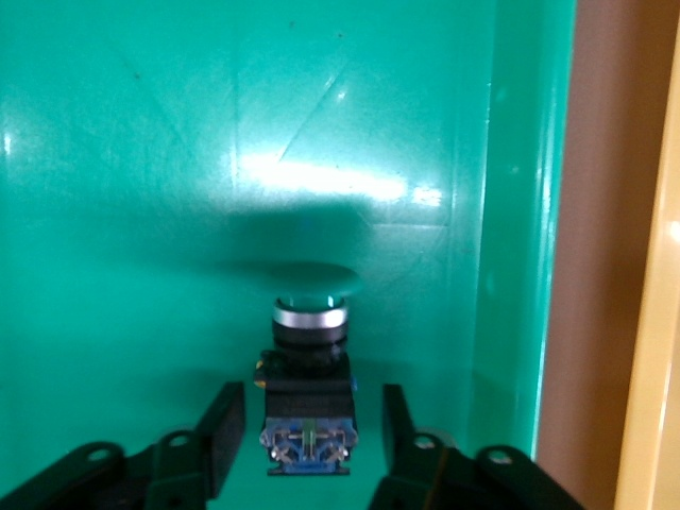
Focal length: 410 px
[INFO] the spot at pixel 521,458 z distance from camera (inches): 4.1
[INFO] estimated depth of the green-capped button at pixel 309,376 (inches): 6.1
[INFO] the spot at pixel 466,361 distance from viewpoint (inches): 7.3
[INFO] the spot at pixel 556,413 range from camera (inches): 7.4
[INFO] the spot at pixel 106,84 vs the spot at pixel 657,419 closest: spot at pixel 106,84
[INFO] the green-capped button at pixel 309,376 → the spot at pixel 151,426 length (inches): 3.3
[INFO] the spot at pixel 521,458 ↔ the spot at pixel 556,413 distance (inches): 4.0
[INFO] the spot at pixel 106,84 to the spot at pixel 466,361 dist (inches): 7.6
